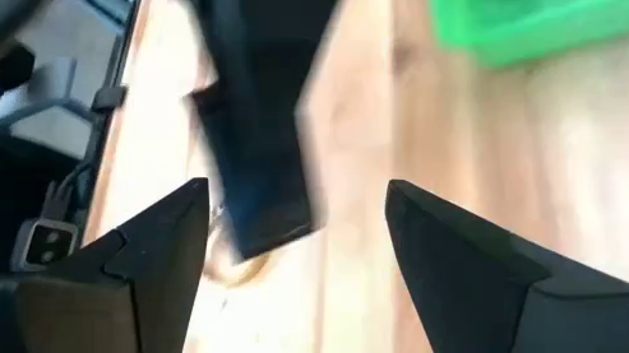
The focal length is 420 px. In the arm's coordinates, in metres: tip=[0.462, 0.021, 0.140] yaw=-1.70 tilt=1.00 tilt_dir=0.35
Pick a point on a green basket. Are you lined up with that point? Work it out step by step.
Green basket: at (567, 7)
Spot straight below the gripper: (445, 268)
Error right in the picture ≈ 0.083 m
Error up in the picture ≈ 0.090 m
Picture right, in the arm's axes = (cos(yaw), sin(yaw)) = (cos(-1.70), sin(-1.70)) = (-0.129, -0.992)
Picture up, in the arm's axes = (-sin(yaw), cos(yaw)) = (0.992, -0.129)
Move = error right * picture right + error up * picture up = 0.083 * (-0.129, -0.992) + 0.090 * (0.992, -0.129) = (0.079, -0.094) m
New position = tip + move = (0.462, 0.021) + (0.079, -0.094) = (0.541, -0.073) m
Distance to move = sqrt(0.079^2 + (-0.094)^2) = 0.123 m
Lined up (within 0.02 m)? 0.123 >= 0.02, so no
